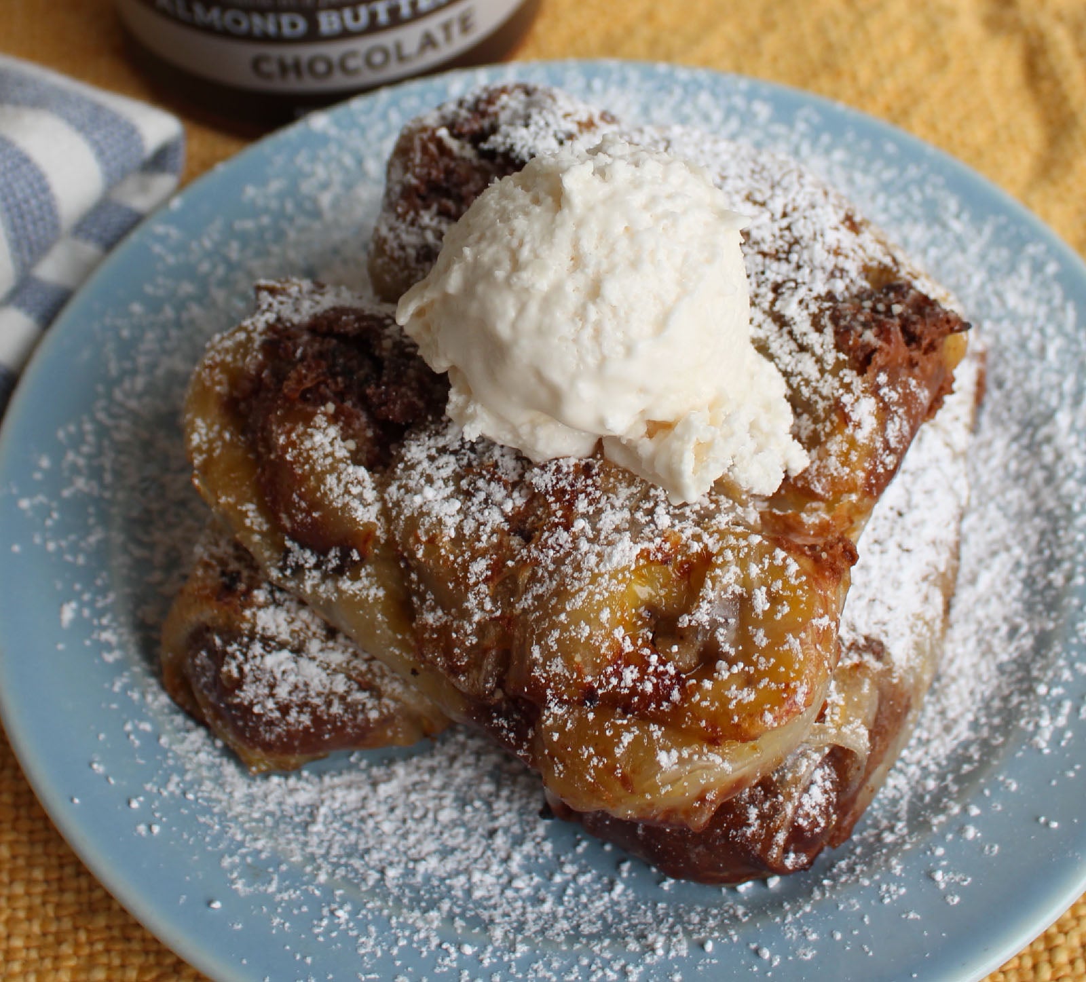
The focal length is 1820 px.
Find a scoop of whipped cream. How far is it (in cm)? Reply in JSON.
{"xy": [608, 322], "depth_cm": 27.8}
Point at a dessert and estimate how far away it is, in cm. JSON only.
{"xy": [588, 543], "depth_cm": 29.3}
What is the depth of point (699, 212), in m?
0.286
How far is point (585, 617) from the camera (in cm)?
28.6
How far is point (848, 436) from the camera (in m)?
0.305
